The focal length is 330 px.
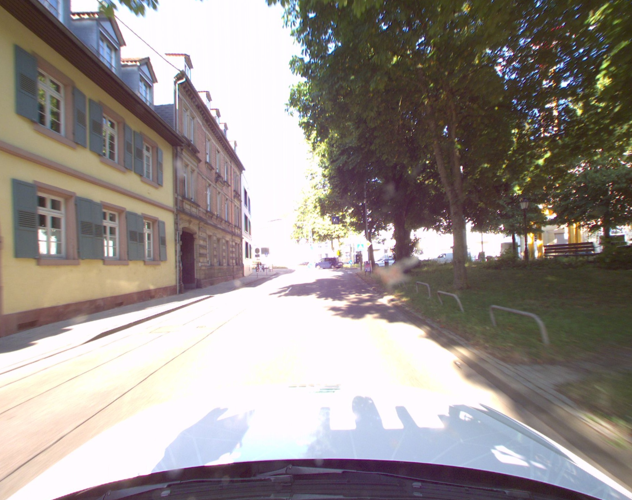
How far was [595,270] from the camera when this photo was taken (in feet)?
33.4

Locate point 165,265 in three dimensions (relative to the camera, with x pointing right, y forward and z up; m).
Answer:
(-7.28, 15.77, -0.76)

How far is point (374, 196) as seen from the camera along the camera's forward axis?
25.1 m

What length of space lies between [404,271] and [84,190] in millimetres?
17138

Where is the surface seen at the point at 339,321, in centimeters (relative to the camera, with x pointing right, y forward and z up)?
(56, 808, -174)

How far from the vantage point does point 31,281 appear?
8281mm

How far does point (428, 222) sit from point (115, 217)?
17.4 metres

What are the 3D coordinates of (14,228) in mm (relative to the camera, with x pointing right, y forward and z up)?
(-7322, 7913, 512)

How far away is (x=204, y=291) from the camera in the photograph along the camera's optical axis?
18561 millimetres

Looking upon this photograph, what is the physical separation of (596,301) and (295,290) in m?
11.5

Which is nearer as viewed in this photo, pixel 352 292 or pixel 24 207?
pixel 24 207

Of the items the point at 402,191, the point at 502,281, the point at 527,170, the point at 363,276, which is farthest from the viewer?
the point at 363,276

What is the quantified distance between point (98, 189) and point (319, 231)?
49691mm

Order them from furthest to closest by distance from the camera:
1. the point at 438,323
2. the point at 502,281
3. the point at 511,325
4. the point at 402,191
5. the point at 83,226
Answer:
the point at 402,191, the point at 502,281, the point at 83,226, the point at 438,323, the point at 511,325

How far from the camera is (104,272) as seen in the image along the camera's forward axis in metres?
11.2

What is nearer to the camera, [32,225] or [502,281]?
[32,225]

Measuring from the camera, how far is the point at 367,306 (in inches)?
418

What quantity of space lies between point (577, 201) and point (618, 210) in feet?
8.93

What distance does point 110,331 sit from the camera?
8.19m

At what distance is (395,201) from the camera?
21242 mm

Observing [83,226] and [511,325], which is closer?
[511,325]

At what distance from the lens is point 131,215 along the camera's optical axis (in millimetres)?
12913

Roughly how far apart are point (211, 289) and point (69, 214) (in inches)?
404
